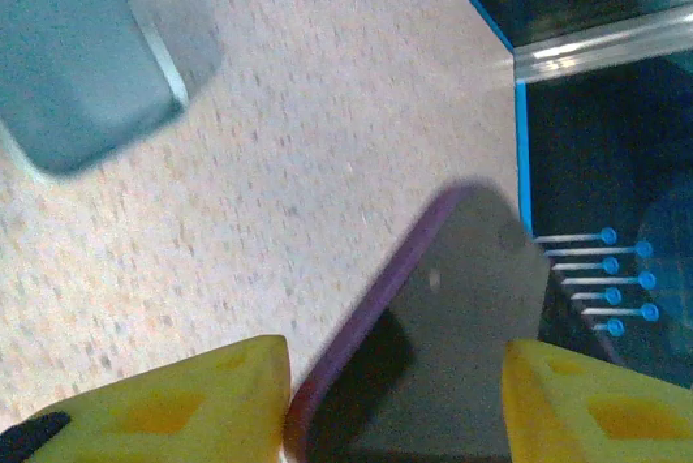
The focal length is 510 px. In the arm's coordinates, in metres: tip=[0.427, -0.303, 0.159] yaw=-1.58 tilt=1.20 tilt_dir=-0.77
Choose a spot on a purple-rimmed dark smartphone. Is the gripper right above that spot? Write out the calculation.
Purple-rimmed dark smartphone: at (453, 324)
Spot straight below the gripper: (391, 365)
Gap right in the image: about 0.016 m
Gap up in the image: about 0.008 m
Image right, in the arm's axes = (cos(yaw), sin(yaw)) = (cos(-1.58), sin(-1.58)) = (-0.009, -1.000)
Image up, in the arm's axes = (-sin(yaw), cos(yaw)) = (1.000, -0.009)
Move = gap right * image right + gap up * image up = 0.016 * (-0.009, -1.000) + 0.008 * (1.000, -0.009) = (0.008, -0.016) m
New position = tip + move = (0.427, -0.303) + (0.008, -0.016) = (0.435, -0.319) m
Length of the move = sqrt(0.008^2 + (-0.016)^2) = 0.018 m
Lined up (within 0.02 m)? 0.018 < 0.02, so yes
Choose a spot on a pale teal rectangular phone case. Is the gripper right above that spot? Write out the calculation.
Pale teal rectangular phone case: at (63, 9)
Spot straight below the gripper: (391, 365)
Gap right in the image: about -0.007 m
Gap up in the image: about 0.119 m
Image right, in the arm's axes = (cos(yaw), sin(yaw)) = (cos(-1.58), sin(-1.58)) = (-0.009, -1.000)
Image up, in the arm's axes = (-sin(yaw), cos(yaw)) = (1.000, -0.009)
Move = gap right * image right + gap up * image up = -0.007 * (-0.009, -1.000) + 0.119 * (1.000, -0.009) = (0.119, 0.006) m
New position = tip + move = (0.427, -0.303) + (0.119, 0.006) = (0.546, -0.297) m
Length of the move = sqrt(0.119^2 + 0.006^2) = 0.119 m
Lined up (within 0.02 m)? 0.119 >= 0.02, so no
